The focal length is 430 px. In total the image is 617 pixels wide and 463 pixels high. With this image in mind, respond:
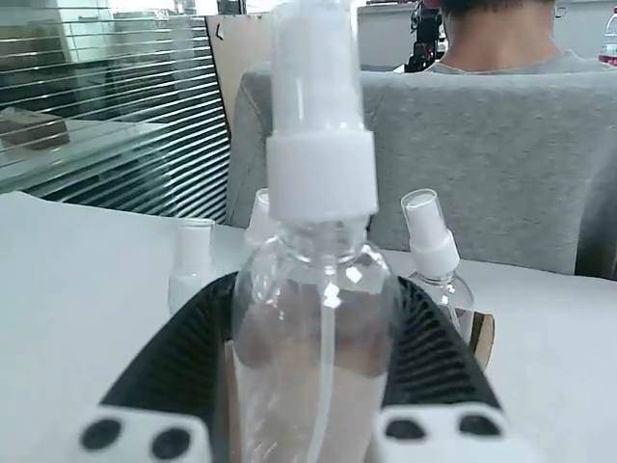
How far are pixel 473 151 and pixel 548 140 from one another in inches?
2.23

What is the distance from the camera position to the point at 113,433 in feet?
0.236

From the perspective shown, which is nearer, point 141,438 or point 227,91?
point 141,438

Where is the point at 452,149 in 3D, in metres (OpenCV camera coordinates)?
(0.117, -0.072, 0.381)

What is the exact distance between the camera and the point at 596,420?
26.6cm

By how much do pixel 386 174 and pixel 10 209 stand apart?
656mm

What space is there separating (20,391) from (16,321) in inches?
4.39

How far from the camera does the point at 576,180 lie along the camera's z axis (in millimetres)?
356

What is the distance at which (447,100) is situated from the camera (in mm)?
370

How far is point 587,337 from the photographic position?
33.2 cm

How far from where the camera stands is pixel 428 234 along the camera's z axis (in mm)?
210

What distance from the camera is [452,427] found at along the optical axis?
0.247 ft

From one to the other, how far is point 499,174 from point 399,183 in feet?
0.286

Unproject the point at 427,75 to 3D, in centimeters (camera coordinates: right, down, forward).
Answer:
(9.6, -13.7, 38.4)

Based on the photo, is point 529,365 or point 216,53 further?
point 216,53

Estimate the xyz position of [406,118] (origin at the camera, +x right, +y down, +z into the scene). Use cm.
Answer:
(7.8, -10.1, 38.7)

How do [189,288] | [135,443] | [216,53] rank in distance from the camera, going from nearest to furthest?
[135,443] → [189,288] → [216,53]

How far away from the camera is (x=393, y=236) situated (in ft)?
1.425

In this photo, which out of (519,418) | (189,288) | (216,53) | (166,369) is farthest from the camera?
(216,53)

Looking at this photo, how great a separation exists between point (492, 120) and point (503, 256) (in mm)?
125

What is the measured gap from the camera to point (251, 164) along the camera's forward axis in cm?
48.8

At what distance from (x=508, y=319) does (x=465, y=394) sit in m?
0.302

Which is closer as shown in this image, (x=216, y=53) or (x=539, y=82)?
(x=539, y=82)
